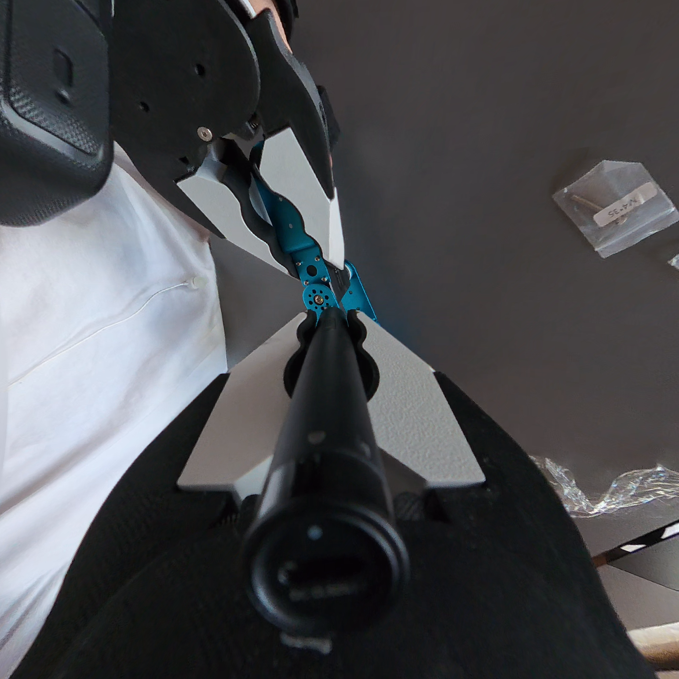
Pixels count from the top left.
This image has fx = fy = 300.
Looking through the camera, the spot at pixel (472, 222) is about 22.9 centimetres away.
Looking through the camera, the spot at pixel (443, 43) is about 17.8 centimetres away.
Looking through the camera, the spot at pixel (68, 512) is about 25.0 centimetres away.
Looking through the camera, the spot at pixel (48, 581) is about 25.1 centimetres away.
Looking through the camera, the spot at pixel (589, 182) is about 19.4 centimetres away.
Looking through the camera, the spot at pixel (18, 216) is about 6.6 centimetres away.
